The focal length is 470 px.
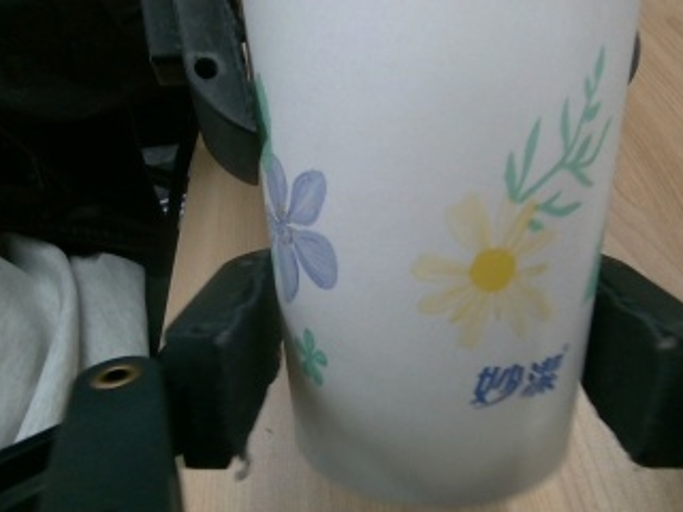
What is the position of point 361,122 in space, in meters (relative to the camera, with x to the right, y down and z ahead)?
(0.003, -0.017, 0.058)

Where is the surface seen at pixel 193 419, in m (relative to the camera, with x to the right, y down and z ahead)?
(-0.022, 0.024, 0.071)

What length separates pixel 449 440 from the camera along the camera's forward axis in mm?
72

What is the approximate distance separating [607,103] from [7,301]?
301 mm

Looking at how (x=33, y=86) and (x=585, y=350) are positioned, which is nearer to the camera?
(x=585, y=350)

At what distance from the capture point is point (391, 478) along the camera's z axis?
0.08 meters

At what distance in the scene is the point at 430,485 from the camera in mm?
76

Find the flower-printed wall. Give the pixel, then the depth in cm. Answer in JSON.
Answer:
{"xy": [442, 246], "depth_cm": 6.1}

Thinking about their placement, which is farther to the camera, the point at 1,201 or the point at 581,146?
the point at 1,201

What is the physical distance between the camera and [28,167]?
35.1 centimetres

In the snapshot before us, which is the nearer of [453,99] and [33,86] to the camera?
[453,99]

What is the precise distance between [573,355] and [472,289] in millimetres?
25

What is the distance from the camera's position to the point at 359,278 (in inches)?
2.59

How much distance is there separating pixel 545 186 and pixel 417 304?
2.3 centimetres

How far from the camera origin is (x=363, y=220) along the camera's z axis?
6.2 centimetres

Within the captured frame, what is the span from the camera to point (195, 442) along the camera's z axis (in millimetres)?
72

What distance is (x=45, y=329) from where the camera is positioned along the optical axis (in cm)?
27.3

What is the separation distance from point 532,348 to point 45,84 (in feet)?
1.01
